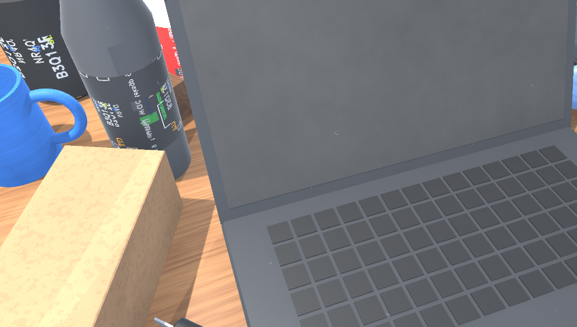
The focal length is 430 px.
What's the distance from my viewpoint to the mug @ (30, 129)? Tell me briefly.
Maybe 35.4 centimeters.
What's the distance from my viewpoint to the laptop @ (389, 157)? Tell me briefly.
Maybe 35.0 centimeters.
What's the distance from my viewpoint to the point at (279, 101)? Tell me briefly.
Maybe 31.3 centimeters.
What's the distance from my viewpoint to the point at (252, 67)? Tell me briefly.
Maybe 30.1 centimeters.
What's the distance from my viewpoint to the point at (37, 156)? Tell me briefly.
Maybe 36.8 centimeters.
